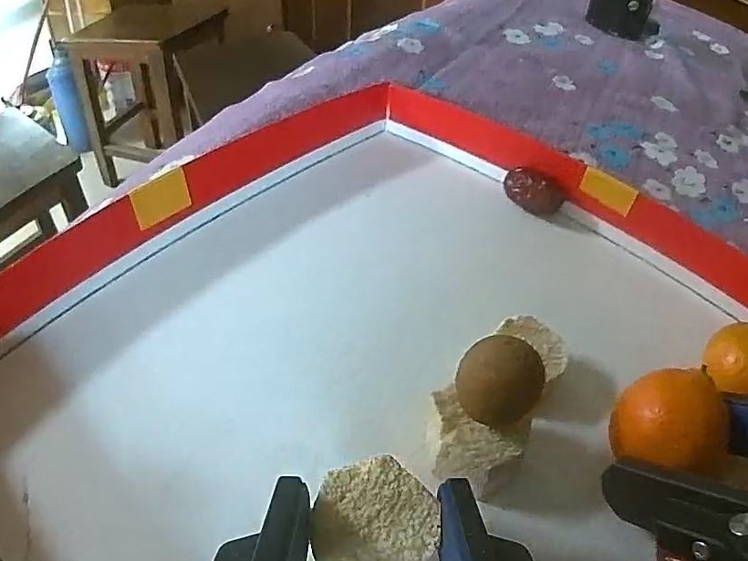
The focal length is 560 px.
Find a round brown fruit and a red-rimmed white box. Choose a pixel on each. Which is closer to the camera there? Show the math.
Round brown fruit: at (501, 374), depth ≈ 12.9 cm
Red-rimmed white box: at (247, 321), depth ≈ 19.0 cm
Comparison: 12.9 < 19.0
Closer to the camera: round brown fruit
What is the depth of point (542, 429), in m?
0.17
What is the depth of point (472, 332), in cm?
19.2
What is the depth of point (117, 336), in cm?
18.3
